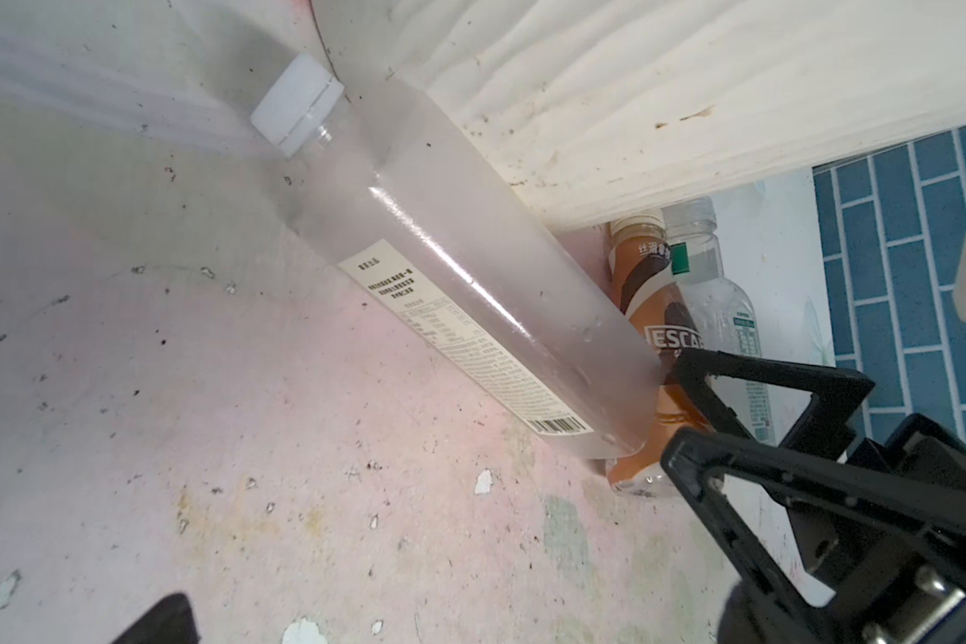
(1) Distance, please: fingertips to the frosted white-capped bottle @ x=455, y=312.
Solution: 118 mm
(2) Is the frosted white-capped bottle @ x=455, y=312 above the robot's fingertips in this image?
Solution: yes
